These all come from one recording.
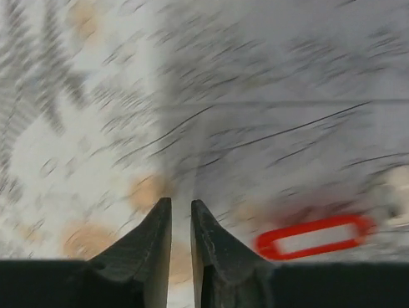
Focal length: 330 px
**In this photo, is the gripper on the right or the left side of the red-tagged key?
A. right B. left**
B

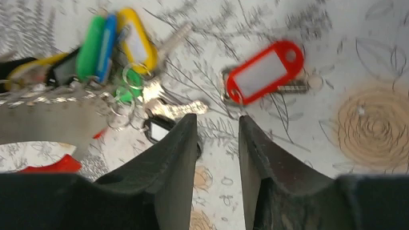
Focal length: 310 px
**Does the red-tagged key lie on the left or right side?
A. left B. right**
B

